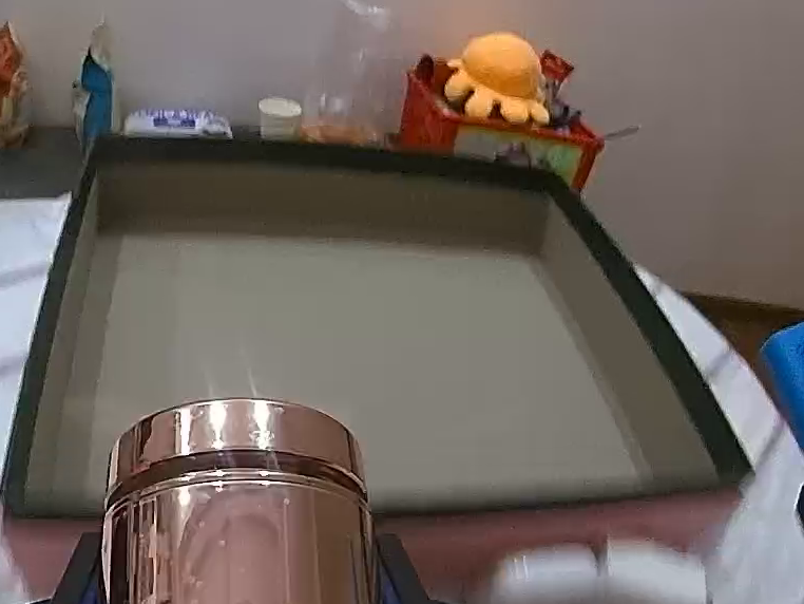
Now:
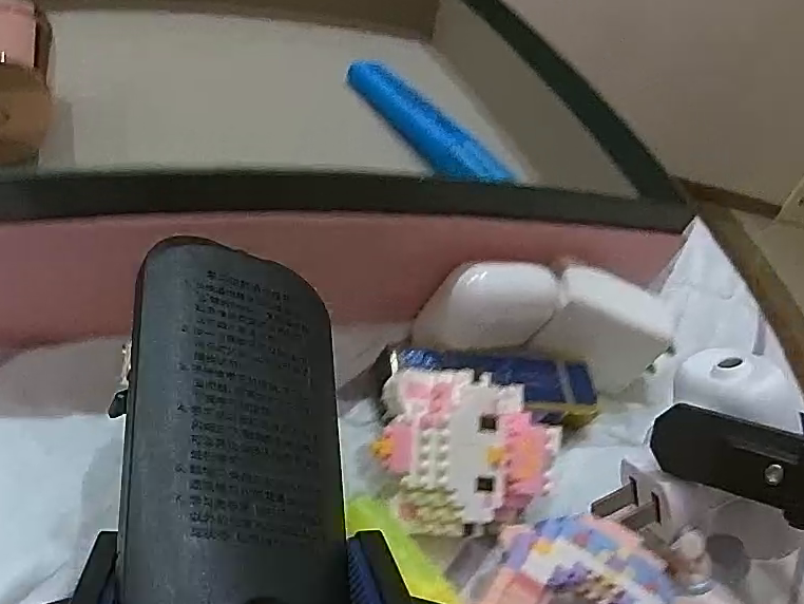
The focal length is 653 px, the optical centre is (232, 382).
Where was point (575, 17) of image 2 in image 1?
[703, 154]
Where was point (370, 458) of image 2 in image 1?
out of view
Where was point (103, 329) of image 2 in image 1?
hidden
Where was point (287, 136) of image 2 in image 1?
[384, 392]
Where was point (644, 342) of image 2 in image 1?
out of view
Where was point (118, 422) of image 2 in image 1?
out of view
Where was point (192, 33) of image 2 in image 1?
[309, 265]
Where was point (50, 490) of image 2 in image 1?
out of view
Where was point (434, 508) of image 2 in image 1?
out of view
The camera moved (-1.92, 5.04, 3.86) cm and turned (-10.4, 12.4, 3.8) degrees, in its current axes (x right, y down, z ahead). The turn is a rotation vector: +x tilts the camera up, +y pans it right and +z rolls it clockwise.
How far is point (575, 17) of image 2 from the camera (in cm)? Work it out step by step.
Match in image 1: (703, 154)
Lens distortion: too large to triangulate
Estimated depth ≈ 126.7 cm
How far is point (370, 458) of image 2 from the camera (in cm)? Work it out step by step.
Match in image 1: out of view, so can't triangulate
Estimated depth ≈ 17.9 cm
